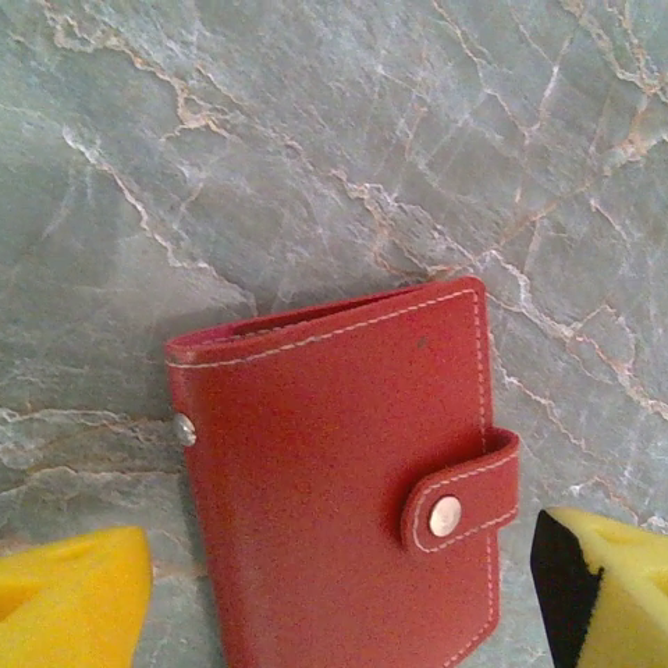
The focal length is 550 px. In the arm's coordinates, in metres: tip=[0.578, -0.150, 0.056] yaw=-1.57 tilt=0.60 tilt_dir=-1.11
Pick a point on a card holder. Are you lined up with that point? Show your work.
Card holder: at (340, 475)
Spot straight below the gripper: (292, 494)
Error right in the picture: about 0.011 m
Error up in the picture: about 0.001 m
Picture right, in the arm's axes = (cos(yaw), sin(yaw)) = (cos(-1.57), sin(-1.57)) = (0.001, -1.000)
Picture up, in the arm's axes = (-sin(yaw), cos(yaw)) = (1.000, 0.001)
Move = error right * picture right + error up * picture up = 0.011 * (0.001, -1.000) + 0.001 * (1.000, 0.001) = (0.001, -0.011) m
Target = tip + move = (0.578, -0.150) + (0.001, -0.011) = (0.579, -0.161) m
Distance to move = sqrt(0.001^2 + (-0.011)^2) = 0.011 m
Lined up (within 0.02 m)? 0.011 < 0.02, so yes
